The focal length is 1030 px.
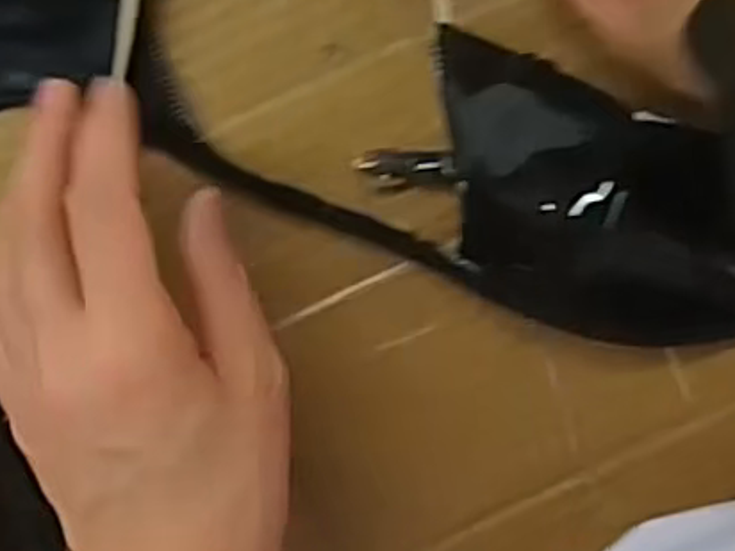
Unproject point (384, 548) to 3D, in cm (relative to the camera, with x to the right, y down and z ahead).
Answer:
(0.6, 9.4, 37.3)

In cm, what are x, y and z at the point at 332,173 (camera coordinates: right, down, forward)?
(-1.2, -3.5, 35.6)

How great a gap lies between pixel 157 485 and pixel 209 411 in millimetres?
23

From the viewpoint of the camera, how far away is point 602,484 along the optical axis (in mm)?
373

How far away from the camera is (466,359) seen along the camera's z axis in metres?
0.37

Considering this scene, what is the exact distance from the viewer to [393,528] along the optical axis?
37.2 cm

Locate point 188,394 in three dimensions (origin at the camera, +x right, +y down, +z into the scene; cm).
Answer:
(-4.7, 3.1, 27.5)

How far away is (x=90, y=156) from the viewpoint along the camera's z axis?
0.28 metres

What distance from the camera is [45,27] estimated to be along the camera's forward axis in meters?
0.34

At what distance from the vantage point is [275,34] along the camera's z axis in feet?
1.15

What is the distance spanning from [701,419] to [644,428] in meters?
0.02

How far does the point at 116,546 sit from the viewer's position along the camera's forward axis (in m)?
0.28

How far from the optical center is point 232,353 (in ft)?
0.95

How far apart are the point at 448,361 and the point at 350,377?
0.04 m

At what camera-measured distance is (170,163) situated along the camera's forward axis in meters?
0.35

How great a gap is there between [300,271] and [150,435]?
109 millimetres
